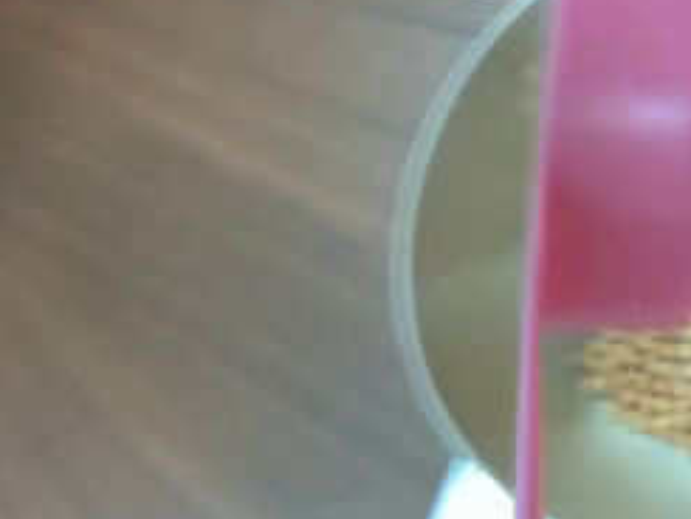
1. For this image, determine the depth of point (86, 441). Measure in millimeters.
525 mm.
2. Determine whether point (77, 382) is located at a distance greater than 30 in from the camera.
No.
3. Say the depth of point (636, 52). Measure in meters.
0.111 m.
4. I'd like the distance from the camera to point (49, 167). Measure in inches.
24.3 in.
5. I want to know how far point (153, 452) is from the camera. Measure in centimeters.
48.6 cm.
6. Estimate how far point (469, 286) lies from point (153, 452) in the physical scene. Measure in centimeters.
26.0 cm.
